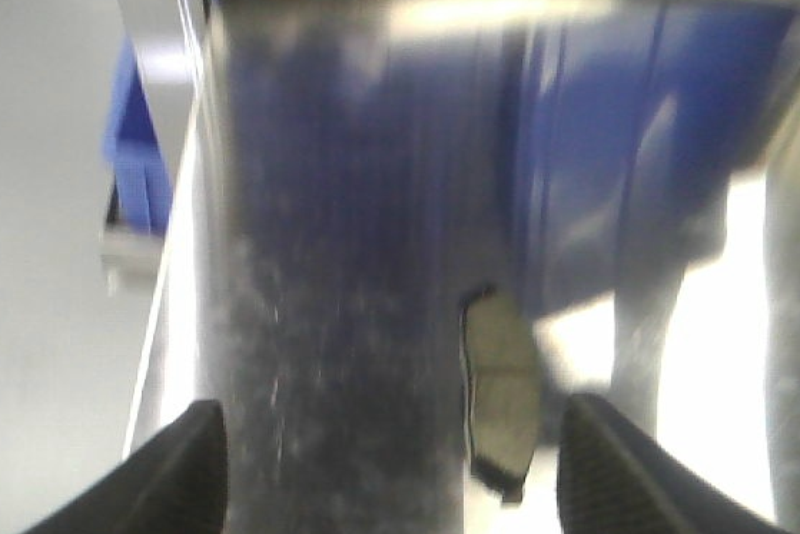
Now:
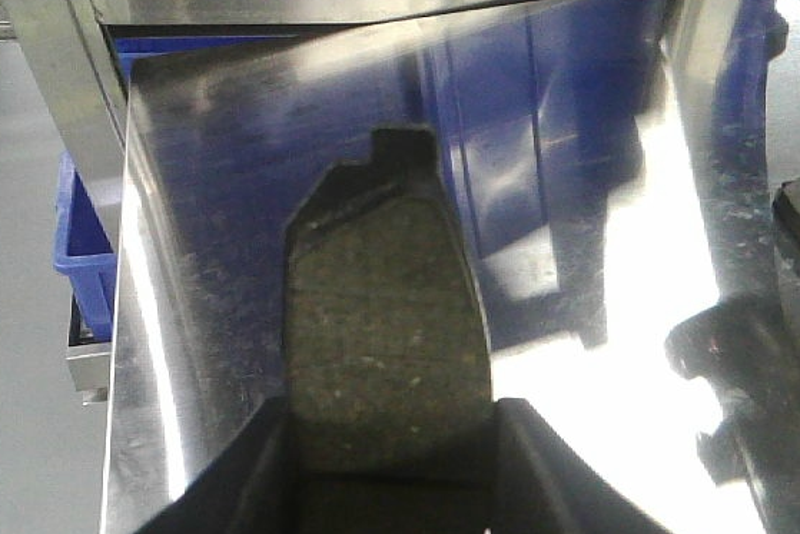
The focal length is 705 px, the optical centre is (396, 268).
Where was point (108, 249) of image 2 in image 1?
[154, 141]
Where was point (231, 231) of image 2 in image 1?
[292, 220]
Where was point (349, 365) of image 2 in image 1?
moved
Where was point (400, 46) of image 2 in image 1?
[510, 24]
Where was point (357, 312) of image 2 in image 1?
moved
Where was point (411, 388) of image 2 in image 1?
moved
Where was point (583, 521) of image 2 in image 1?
on the gripper
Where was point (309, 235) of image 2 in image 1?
moved
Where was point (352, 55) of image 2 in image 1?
[459, 24]
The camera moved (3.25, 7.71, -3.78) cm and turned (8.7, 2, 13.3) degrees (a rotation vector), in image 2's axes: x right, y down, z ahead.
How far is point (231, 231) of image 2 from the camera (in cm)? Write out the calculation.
In image 1: (292, 220)
Lens distortion: small
With the camera's turn undone = (292, 220) rotated by (-8.7, -2, -13.3) degrees = (271, 355)
Disparity in y = 355 - 231 = 124 px
Pixels from centre = 355 - 268 = 87 px
Depth = (focal length × move down - pixels from centre × move ahead) / disparity = (705 × 7.71 - 87 × (-3.78)) / 124 = (5435.55 - (-328.86)) / 124 = 5764.41 / 124 = 46.5 cm
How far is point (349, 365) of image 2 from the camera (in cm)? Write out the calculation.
In image 1: it moved, so can't triangulate
Depth by eye ≈ 10.6 cm
